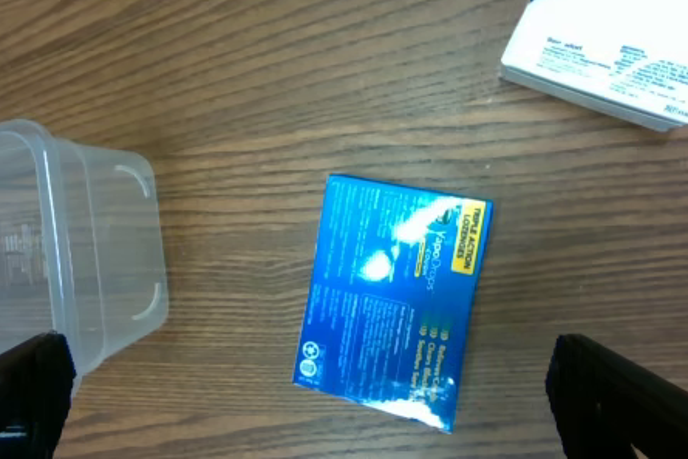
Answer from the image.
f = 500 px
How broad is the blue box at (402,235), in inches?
about 3.1 inches
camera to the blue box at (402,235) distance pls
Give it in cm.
about 24.3 centimetres
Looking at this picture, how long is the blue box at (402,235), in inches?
about 4.3 inches
